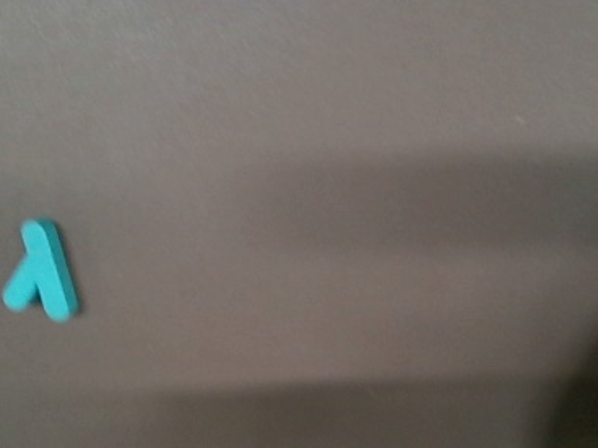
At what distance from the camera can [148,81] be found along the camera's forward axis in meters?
0.21

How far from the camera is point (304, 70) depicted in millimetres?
204

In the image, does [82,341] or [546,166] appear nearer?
[546,166]

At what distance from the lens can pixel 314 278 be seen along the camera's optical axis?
21.6 centimetres

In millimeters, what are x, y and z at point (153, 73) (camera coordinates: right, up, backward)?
(-47, 48, -207)

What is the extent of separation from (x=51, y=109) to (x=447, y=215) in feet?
0.45

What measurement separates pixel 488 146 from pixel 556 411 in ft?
0.32

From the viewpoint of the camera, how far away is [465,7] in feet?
0.65

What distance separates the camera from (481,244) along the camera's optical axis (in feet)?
0.69

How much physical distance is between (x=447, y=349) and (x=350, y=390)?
0.04 metres

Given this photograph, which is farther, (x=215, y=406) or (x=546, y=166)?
(x=215, y=406)

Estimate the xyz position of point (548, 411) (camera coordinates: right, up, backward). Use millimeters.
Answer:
(89, -67, -218)

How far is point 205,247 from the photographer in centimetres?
21.6

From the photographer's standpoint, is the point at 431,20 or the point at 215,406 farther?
the point at 215,406

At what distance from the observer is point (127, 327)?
22.4 cm

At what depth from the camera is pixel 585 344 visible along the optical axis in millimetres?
212

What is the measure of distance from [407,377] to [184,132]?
114 mm

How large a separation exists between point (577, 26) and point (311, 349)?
13.5cm

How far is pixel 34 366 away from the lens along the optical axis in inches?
9.03

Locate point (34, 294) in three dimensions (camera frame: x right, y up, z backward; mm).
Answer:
(-92, -25, -218)
